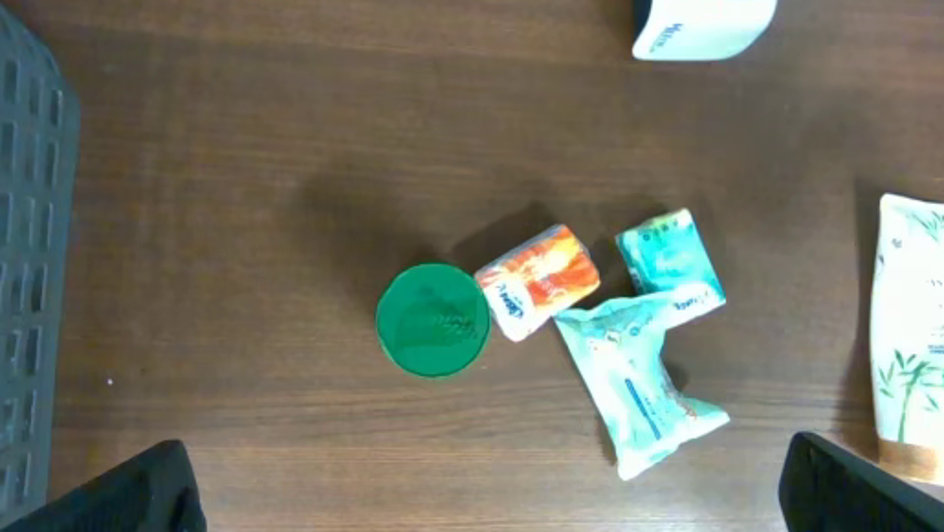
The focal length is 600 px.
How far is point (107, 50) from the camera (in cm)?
40.1
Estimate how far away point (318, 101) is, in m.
0.419
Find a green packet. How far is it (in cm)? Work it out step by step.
Position in the image: (614, 334)
Endpoints: (612, 299), (674, 447)
Size in pixels = √((674 − 612)² + (447 − 299)²) = 160 px
Real size ≈ 10.9 cm
Depth = focal length × real size / size in pixels = 600 × 10.9 / 160 = 40.9 cm
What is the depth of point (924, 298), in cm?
44.6
